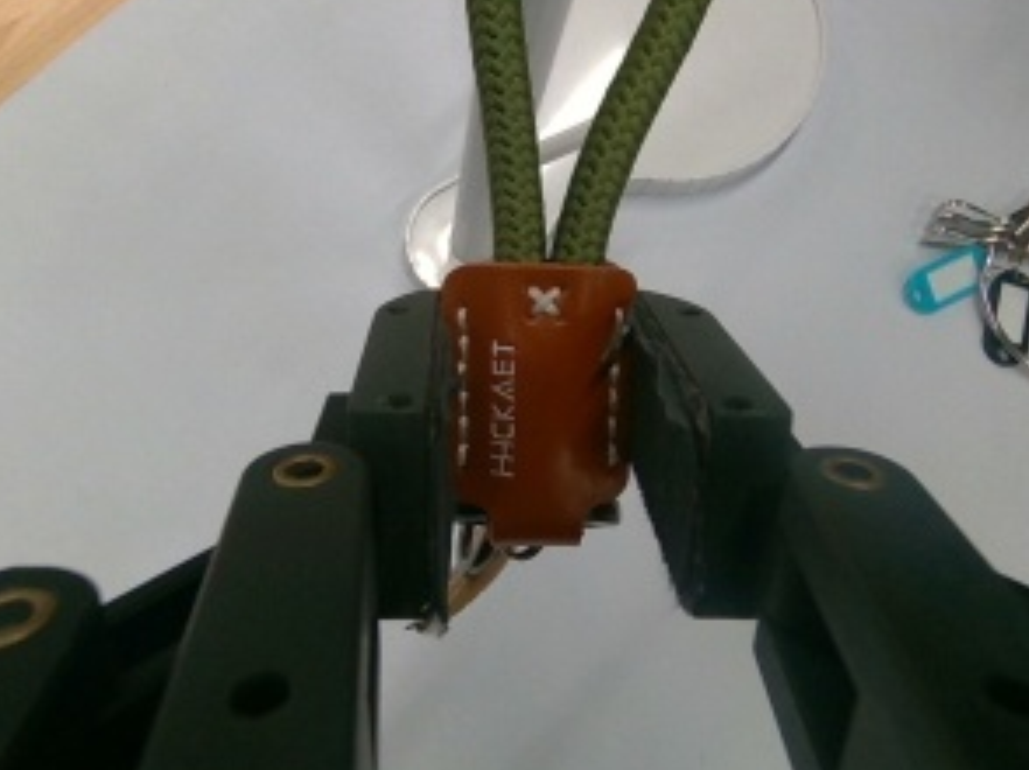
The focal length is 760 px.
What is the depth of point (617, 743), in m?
0.30
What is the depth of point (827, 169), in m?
0.36
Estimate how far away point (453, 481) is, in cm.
9.2
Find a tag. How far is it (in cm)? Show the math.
Pixel: (537, 313)
Edges: (539, 264), (539, 544)
Size in the image = 544 - 264 = 280 px
Actual size ≈ 3.5 cm
Distance = focal length * actual size / size in the image = 760 * 3.5 / 280 = 9.5 cm
